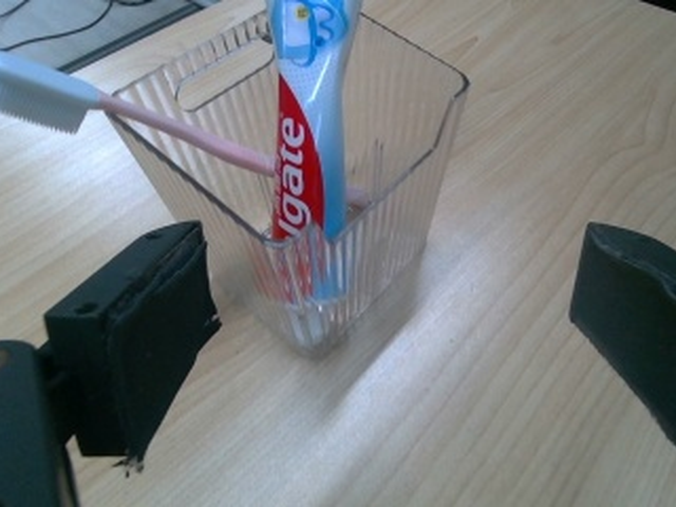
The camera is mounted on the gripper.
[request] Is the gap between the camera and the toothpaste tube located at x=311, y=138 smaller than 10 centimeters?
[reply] No.
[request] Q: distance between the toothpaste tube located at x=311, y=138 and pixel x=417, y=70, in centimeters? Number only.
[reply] 5.6
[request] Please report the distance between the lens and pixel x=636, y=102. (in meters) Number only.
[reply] 0.325
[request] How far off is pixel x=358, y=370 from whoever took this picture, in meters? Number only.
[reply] 0.224
